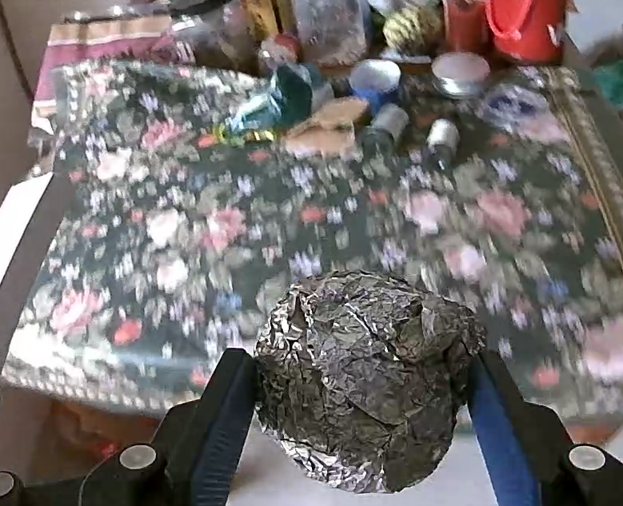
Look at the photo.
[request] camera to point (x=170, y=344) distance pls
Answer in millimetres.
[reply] 393
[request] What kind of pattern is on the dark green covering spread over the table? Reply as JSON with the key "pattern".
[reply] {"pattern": "floral"}
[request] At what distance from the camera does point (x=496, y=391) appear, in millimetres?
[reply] 94
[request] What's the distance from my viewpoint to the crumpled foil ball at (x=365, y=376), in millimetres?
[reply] 106
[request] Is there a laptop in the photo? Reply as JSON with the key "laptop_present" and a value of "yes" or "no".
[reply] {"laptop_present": "no"}
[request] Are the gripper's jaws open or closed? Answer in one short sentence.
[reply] The jaws are spread open, with an object between them.
